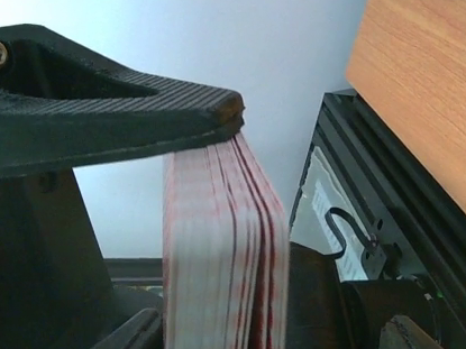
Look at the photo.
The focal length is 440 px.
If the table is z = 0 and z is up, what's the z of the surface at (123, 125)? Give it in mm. 205
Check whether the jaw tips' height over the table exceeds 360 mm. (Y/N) N
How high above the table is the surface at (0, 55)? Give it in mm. 235
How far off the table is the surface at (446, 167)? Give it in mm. 0
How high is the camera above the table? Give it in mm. 200
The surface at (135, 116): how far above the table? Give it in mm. 203
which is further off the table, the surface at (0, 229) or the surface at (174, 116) surface at (0, 229)
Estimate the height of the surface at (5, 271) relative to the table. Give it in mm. 237
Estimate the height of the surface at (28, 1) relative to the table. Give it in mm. 320
